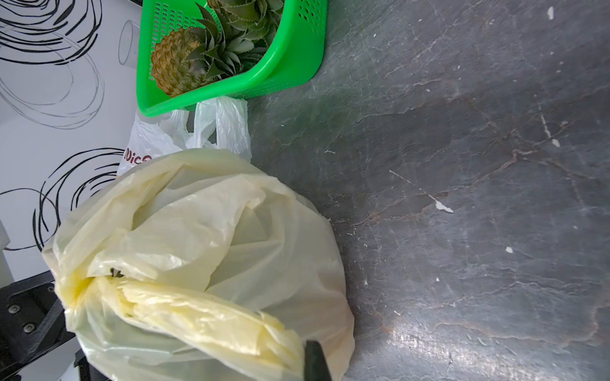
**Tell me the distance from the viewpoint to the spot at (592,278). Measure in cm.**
The spot at (592,278) sits about 17.6 centimetres away.

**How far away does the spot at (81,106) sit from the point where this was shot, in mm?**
About 659 millimetres from the camera.

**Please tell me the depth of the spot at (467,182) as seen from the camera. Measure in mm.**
The spot at (467,182) sits about 227 millimetres away.

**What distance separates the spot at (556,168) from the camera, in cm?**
19.2 centimetres.

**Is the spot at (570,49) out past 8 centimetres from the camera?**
yes

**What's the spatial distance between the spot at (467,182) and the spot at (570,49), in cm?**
About 10.5 centimetres.

